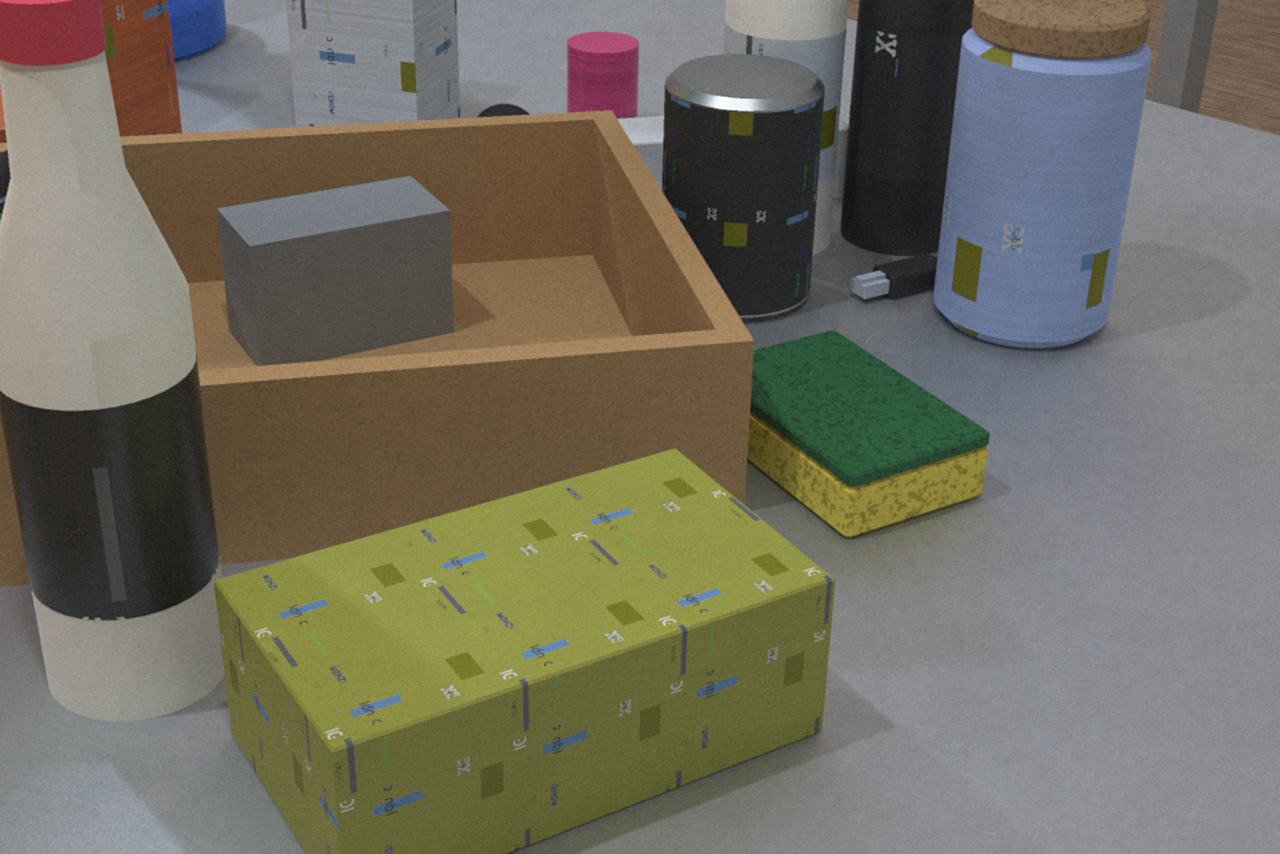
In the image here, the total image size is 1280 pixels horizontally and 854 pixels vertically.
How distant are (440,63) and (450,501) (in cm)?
45.3

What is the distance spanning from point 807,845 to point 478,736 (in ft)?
0.355

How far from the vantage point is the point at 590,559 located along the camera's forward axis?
21.84 inches

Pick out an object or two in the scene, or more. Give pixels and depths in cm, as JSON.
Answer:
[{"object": "block", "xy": [337, 271], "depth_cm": 77.9}, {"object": "can", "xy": [746, 173], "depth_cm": 80.4}]

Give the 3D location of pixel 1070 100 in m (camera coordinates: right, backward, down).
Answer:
(0.185, -0.762, -0.140)

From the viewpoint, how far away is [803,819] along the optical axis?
54.2 cm

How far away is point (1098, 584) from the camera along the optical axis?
2.155ft

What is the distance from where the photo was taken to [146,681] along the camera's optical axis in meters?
0.570

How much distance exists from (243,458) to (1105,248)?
1.324 feet

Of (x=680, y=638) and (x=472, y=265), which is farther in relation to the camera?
(x=472, y=265)

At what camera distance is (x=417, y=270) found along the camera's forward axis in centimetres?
79.8

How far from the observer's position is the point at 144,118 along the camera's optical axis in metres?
1.003

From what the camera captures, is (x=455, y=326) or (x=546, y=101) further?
(x=546, y=101)

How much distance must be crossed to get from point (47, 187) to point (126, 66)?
51.0 centimetres

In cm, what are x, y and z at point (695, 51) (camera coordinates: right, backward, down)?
(3.8, -121.5, -25.7)

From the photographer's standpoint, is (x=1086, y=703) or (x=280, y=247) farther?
(x=280, y=247)

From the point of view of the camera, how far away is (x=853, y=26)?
1.274 meters

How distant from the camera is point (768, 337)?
0.831 meters
